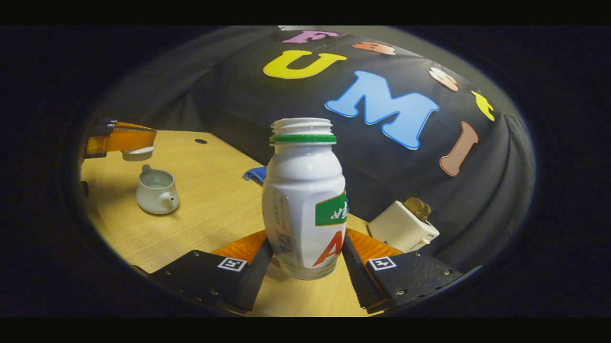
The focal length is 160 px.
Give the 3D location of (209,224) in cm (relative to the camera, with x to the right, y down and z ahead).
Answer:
(-13.9, 6.6, 20.2)

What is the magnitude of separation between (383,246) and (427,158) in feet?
1.618

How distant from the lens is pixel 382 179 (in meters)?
0.471

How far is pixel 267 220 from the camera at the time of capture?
10.3cm

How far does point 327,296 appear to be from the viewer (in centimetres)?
17.4

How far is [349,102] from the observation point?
426 millimetres

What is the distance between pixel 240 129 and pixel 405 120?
634 millimetres

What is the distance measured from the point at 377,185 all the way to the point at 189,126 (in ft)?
2.982

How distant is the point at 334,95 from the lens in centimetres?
43.2

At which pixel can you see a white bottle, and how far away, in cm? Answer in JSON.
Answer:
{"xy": [304, 200], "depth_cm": 8.3}

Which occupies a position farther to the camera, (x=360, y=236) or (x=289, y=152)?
(x=360, y=236)

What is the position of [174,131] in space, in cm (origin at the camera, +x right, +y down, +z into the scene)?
(-54.2, -26.5, 46.1)

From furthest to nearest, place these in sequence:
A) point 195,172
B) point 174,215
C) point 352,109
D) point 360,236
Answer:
1. point 352,109
2. point 195,172
3. point 174,215
4. point 360,236

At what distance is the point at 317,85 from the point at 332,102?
0.093m

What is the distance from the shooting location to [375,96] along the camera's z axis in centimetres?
39.1

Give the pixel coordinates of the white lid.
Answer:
(138, 152)

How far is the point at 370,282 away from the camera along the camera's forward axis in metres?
0.062

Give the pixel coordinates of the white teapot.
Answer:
[156,192]

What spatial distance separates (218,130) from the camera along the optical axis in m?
0.626

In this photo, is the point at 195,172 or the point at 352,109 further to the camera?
the point at 352,109
